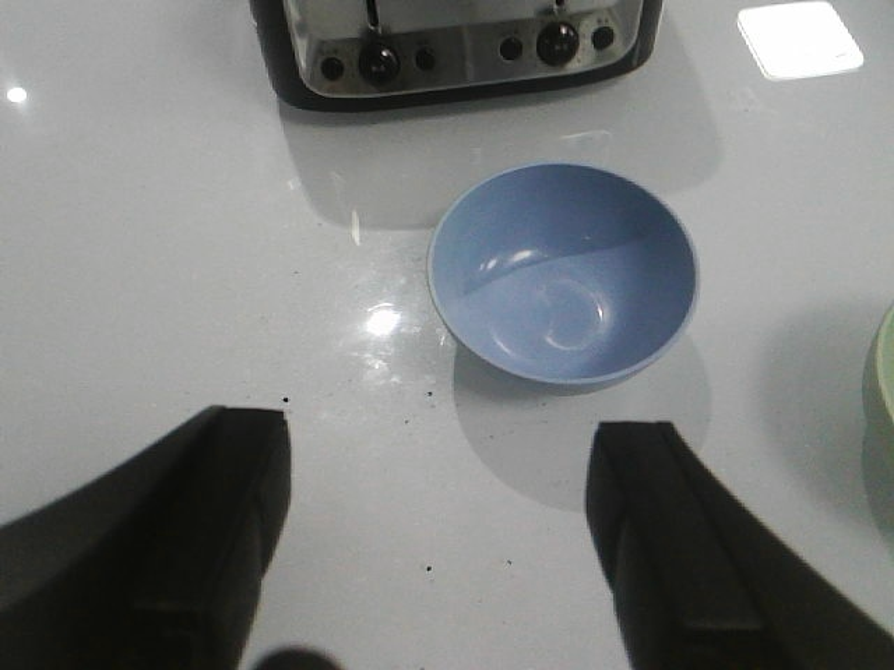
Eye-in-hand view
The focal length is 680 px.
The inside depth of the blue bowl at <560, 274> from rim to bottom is 2.1 inches.
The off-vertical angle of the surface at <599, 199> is 23 degrees.
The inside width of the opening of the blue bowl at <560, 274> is 5.0 inches.
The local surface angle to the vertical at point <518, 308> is 86 degrees.
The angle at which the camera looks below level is 61 degrees.
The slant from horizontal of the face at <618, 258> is 51 degrees.
